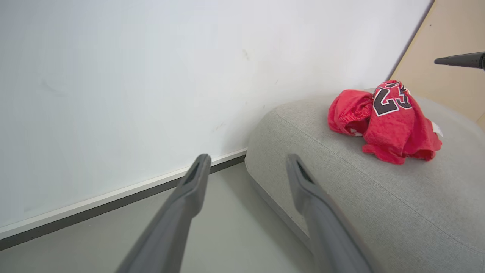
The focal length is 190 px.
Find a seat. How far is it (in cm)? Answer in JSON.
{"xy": [378, 204], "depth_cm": 33.5}
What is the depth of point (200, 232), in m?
0.501
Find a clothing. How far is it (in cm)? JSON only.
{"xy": [382, 121], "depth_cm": 36.1}
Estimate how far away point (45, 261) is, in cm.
37.9
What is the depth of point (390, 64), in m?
1.218
